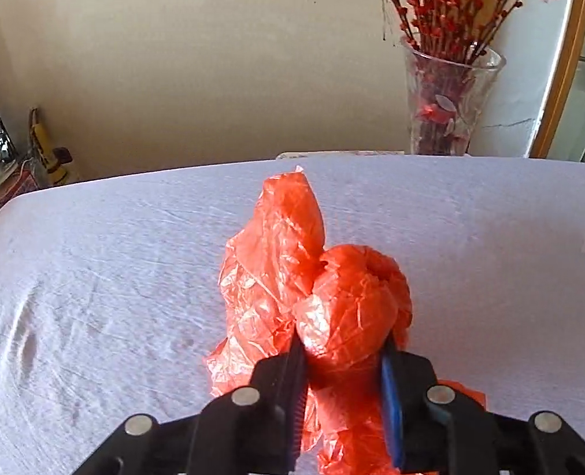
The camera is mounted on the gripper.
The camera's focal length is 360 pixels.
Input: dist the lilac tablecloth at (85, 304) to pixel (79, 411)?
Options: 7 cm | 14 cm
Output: 7 cm
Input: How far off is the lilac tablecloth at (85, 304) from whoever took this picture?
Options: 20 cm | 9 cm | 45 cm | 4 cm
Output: 20 cm
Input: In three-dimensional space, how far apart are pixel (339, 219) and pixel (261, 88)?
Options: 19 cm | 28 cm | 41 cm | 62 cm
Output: 62 cm
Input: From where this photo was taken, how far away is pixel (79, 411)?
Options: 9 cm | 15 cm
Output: 15 cm
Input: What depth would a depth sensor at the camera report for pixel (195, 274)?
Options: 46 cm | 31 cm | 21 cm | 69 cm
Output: 21 cm
